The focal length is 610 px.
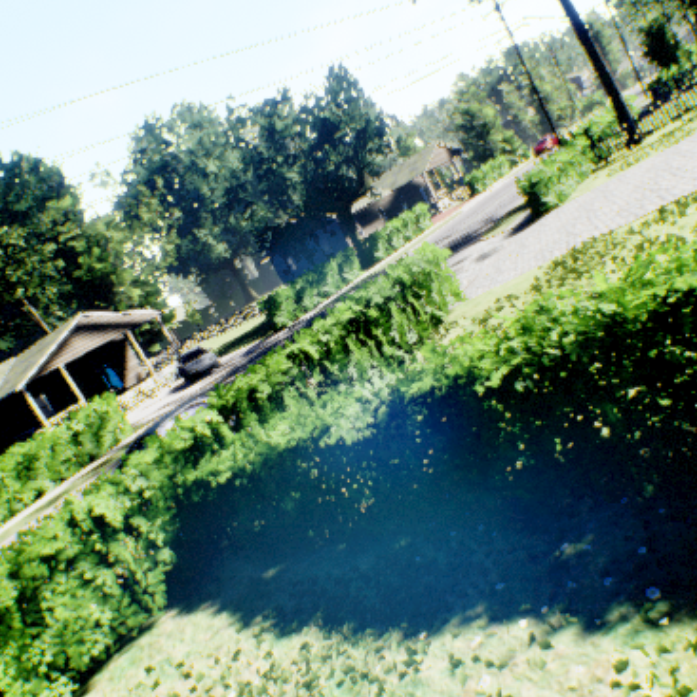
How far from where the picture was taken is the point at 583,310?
5240 mm

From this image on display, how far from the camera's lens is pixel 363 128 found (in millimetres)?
42443

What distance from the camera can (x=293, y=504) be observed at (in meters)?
8.32

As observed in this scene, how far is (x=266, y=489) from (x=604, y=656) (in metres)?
5.26

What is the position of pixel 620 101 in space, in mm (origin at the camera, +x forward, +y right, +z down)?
(30410, 13782, -12525)

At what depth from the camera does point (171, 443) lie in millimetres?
9719

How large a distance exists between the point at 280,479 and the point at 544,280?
26.6 ft

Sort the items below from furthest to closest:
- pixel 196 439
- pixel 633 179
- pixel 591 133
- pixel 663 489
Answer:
1. pixel 591 133
2. pixel 633 179
3. pixel 196 439
4. pixel 663 489

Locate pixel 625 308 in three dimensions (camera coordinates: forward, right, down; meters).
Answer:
(4.89, 2.24, -0.33)

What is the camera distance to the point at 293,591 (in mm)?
7634

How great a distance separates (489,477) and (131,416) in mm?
31809

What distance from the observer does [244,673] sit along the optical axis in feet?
21.7

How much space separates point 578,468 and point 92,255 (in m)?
64.9

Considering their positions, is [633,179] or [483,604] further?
[633,179]

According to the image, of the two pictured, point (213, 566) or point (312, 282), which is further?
point (312, 282)

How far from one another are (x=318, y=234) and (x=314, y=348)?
4850cm

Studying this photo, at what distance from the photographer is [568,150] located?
89.9 feet

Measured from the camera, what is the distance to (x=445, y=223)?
47.0 m

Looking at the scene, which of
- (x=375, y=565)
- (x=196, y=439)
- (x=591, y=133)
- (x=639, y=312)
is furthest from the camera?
(x=591, y=133)

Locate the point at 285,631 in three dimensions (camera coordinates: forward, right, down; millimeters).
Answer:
(6816, -688, 3129)

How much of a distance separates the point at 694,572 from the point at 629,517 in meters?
0.98

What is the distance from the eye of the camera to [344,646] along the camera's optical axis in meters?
6.09

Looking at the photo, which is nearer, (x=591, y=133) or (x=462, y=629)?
(x=462, y=629)
